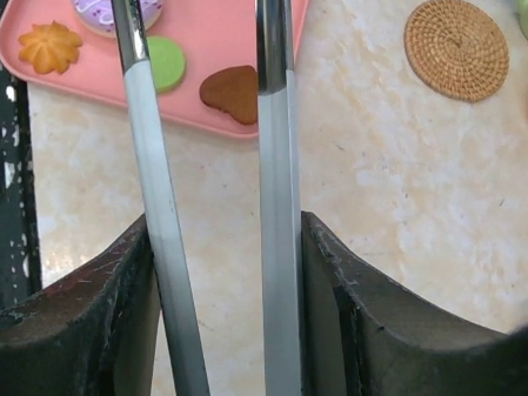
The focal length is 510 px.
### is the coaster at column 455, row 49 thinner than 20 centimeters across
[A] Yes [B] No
[A] Yes

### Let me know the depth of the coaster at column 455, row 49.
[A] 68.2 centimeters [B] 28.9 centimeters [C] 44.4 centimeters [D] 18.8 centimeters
[C] 44.4 centimeters

